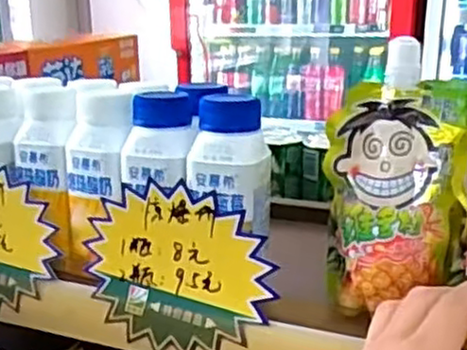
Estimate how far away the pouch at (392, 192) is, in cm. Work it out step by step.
Opposite edges: (392, 39), (392, 299)
Physical span ≈ 16.2 cm
Span in pixels = 299 - 39 = 260 px
Focal length ≈ 710 px
Depth = focal length * physical span / span in pixels = 710 * 16.2 / 260 = 44.2 cm
